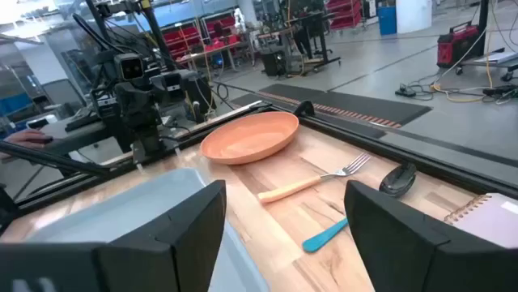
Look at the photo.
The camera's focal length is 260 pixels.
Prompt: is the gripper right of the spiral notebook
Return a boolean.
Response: False

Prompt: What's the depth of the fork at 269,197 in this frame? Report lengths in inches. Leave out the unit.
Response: 17.1

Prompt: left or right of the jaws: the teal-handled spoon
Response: right

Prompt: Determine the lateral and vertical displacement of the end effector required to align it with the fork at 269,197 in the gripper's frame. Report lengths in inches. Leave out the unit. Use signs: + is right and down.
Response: -0.1, 6.9

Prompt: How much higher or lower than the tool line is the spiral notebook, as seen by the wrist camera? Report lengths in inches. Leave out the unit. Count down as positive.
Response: 4.7

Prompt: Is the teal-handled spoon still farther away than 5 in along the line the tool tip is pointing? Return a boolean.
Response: True

